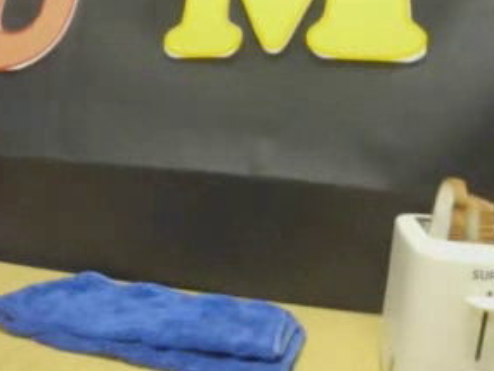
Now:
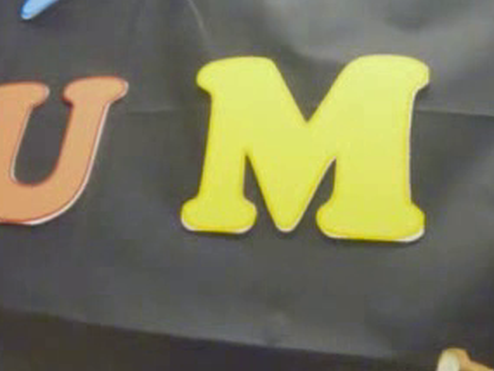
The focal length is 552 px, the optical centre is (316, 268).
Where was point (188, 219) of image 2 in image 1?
[171, 46]
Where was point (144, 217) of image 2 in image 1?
[127, 50]
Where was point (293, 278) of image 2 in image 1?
[281, 102]
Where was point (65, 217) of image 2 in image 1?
[48, 58]
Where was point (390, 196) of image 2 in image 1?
[388, 14]
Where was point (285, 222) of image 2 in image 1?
[272, 44]
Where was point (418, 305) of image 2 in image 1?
[419, 133]
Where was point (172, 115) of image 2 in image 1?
out of view
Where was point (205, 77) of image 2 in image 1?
out of view
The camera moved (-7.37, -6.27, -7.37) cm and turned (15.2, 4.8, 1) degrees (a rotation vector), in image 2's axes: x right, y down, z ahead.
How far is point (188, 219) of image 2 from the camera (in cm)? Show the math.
Same point in image 1: (171, 46)
Lens distortion: too large to triangulate
Estimated depth: about 81.8 cm
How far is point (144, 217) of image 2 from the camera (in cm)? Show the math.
Same point in image 1: (127, 50)
Lens distortion: too large to triangulate
Estimated depth: about 82.5 cm
